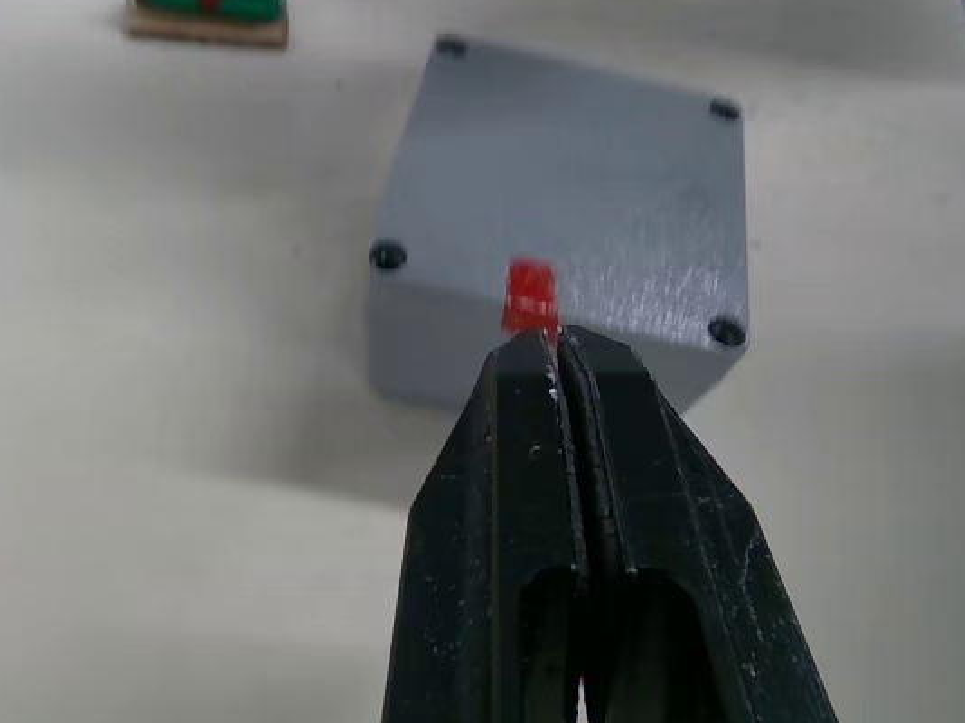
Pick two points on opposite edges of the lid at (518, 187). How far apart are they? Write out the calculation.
Real size ≈ 7.4 cm
Edges: (396, 159), (744, 241)
Apparent size = √((744 - 396)² + (241 - 159)²) = 358 px
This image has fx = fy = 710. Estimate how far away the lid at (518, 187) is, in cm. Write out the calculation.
Distance from the camera = focal length · real size / apparent size = 710 · 7.4 / 358 = 14.7 cm
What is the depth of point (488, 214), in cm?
14.2
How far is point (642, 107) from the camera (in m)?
0.164
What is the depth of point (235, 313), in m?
0.180
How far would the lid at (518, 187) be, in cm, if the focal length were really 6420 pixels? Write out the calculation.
Distance from the camera = focal length · real size / apparent size = 6420 · 7.4 / 358 = 132.7 cm
